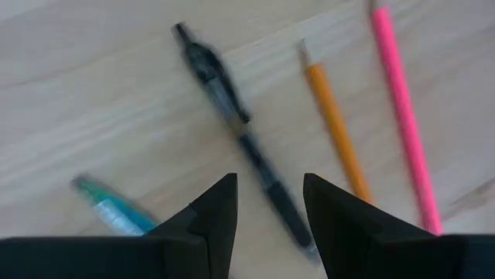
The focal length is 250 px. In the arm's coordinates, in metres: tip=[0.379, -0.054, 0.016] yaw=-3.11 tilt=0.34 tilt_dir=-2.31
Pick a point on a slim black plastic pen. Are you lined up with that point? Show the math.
Slim black plastic pen: pixel (241, 139)
Going straight down, the gripper lands at: (262, 176)
Error right in the image: about -0.010 m
Error up in the image: about 0.019 m
Image right, in the arm's axes = (cos(yaw), sin(yaw)) = (cos(-3.11), sin(-3.11)) = (-1.000, -0.032)
Image up, in the arm's axes = (-sin(yaw), cos(yaw)) = (0.032, -1.000)
Move = error right * image right + error up * image up = -0.010 * (-1.000, -0.032) + 0.019 * (0.032, -1.000) = (0.011, -0.019) m
New position = tip + move = (0.379, -0.054) + (0.011, -0.019) = (0.390, -0.073) m
Length of the move = sqrt(0.011^2 + (-0.019)^2) = 0.022 m
Lined up (within 0.02 m)? 0.022 >= 0.02, so no
